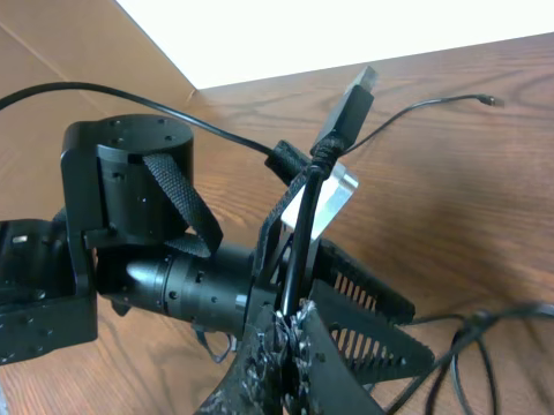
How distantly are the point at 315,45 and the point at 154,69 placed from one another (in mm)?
480

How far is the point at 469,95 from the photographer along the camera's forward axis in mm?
468

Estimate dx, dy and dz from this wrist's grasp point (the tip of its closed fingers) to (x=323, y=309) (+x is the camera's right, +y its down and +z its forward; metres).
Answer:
(0.024, 0.018, 0.096)

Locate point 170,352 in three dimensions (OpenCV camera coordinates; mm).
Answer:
(-145, 196, 508)

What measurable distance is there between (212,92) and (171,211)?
81.1 cm

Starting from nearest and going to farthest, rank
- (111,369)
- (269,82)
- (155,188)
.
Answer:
(155,188) < (111,369) < (269,82)

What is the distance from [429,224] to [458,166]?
0.257 ft

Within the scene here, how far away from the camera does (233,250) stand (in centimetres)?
23.8

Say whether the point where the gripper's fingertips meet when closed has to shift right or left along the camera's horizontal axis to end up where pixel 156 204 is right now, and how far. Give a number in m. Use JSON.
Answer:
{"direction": "left", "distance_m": 0.066}

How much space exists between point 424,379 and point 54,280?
0.951 ft

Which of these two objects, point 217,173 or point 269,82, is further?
point 269,82

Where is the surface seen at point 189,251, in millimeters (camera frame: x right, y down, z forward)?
(-53, 27, 228)

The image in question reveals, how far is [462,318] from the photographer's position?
1.068 ft

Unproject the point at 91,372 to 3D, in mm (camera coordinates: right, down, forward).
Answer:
(-288, 258, 581)

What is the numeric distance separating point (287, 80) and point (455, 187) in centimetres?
46.6

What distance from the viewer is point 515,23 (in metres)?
0.468

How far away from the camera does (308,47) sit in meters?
0.692

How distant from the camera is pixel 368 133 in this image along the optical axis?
0.534 metres

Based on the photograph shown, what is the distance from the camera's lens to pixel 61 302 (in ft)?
0.650

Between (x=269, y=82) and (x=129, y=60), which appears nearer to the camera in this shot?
(x=269, y=82)

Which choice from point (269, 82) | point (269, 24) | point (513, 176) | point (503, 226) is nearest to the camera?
point (503, 226)

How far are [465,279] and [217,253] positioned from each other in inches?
9.49

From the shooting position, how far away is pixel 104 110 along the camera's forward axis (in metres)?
0.897

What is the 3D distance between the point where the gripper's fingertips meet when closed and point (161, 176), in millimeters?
127

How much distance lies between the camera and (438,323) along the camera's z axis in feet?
1.097

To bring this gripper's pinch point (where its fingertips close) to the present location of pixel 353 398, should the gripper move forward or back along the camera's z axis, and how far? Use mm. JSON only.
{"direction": "back", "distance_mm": 39}

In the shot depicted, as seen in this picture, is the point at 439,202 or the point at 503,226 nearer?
the point at 503,226
